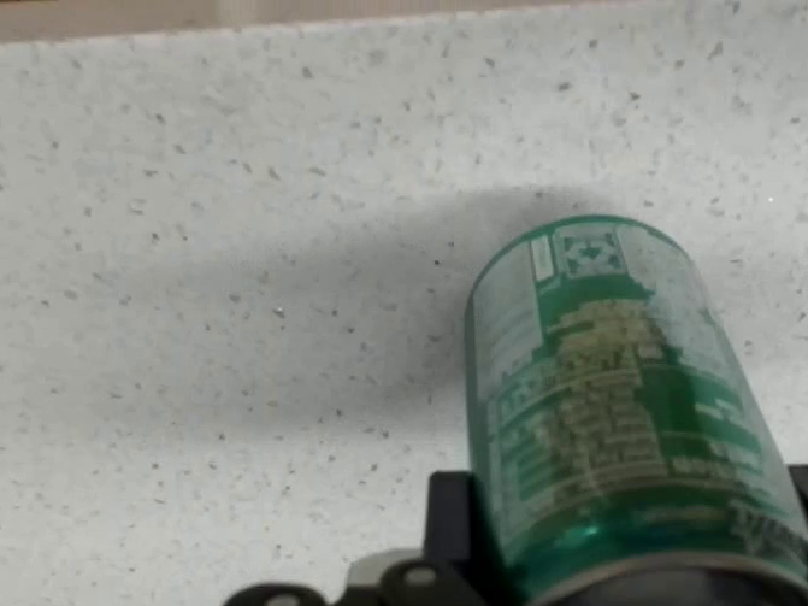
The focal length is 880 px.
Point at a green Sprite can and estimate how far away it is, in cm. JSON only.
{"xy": [632, 480], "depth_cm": 12.7}
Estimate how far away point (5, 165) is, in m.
0.212
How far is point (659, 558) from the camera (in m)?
0.119
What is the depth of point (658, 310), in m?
0.159
